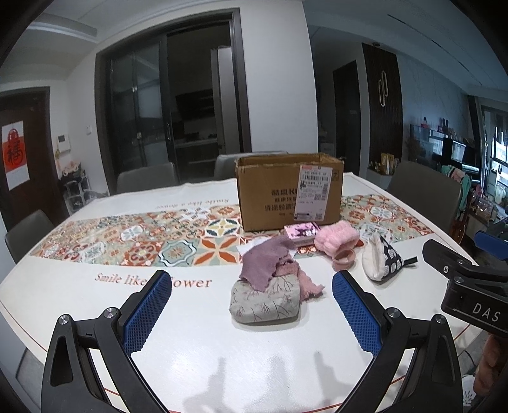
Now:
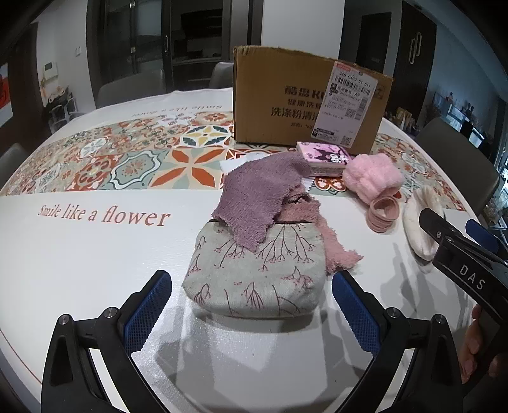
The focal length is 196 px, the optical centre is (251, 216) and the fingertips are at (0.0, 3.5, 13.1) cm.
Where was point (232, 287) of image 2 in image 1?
[254, 306]
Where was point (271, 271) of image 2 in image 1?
[272, 297]
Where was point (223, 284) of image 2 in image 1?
[249, 306]
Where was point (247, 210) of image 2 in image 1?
[257, 272]
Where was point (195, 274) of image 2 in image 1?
[235, 304]
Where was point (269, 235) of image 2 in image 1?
[270, 283]
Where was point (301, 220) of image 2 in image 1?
[287, 273]
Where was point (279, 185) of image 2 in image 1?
[274, 256]
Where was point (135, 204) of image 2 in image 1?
[186, 275]
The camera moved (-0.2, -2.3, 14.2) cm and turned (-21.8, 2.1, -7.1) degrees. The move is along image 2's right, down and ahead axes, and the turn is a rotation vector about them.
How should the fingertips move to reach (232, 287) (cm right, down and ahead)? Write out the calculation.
Same point in image 1: (254, 306)
Lens distortion: too large to triangulate
Depth ≈ 11.3 cm
Right of the camera ≈ -1.2 cm
Down from the camera ≈ 4.3 cm
Offset = (right, down, depth) − fingertips = (-1.2, 4.3, 11.3) − (0.0, 3.5, 13.1) = (-1.2, 0.8, -1.8) cm
Would the fingertips close on that exact spot? yes
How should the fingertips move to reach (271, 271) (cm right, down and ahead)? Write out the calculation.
Same point in image 1: (272, 297)
Lens distortion: too large to triangulate
Depth ≈ 11.9 cm
Right of the camera ≈ 1.2 cm
Down from the camera ≈ 3.5 cm
Offset = (right, down, depth) − fingertips = (1.2, 3.5, 11.9) − (0.0, 3.5, 13.1) = (1.2, 0.0, -1.2) cm
Would the fingertips close on that exact spot? yes
